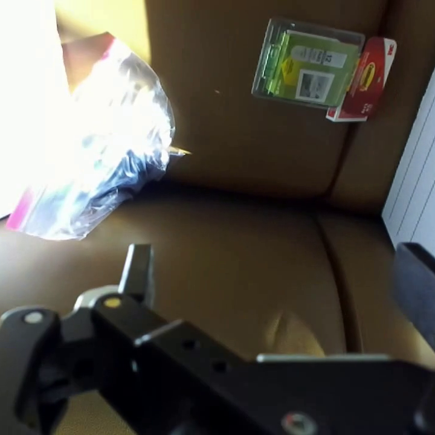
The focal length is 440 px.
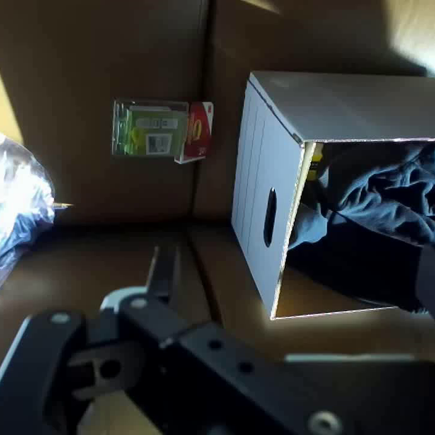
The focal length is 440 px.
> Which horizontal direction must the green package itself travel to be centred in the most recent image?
right
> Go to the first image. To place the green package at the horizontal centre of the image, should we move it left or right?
left
